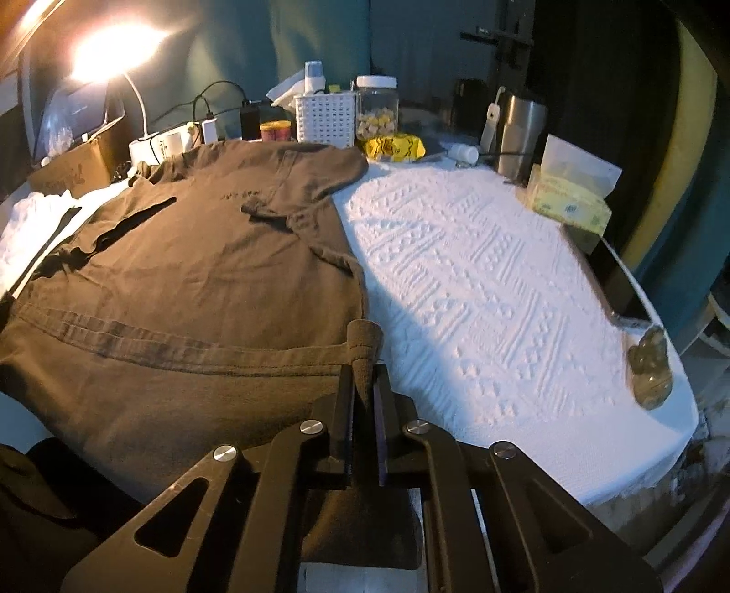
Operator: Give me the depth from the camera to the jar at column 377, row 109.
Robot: Approximately 0.376m.
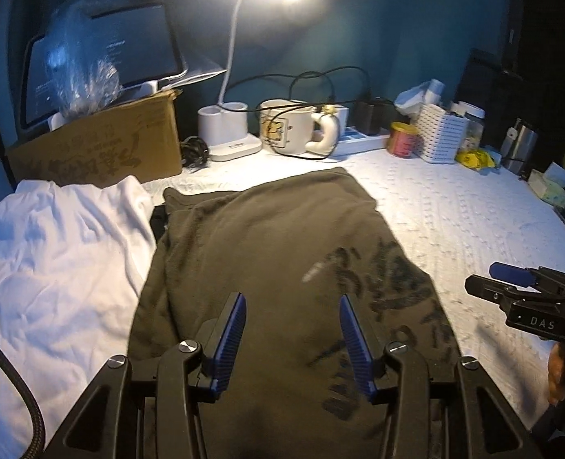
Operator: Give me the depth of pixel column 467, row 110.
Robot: Approximately 0.389m.
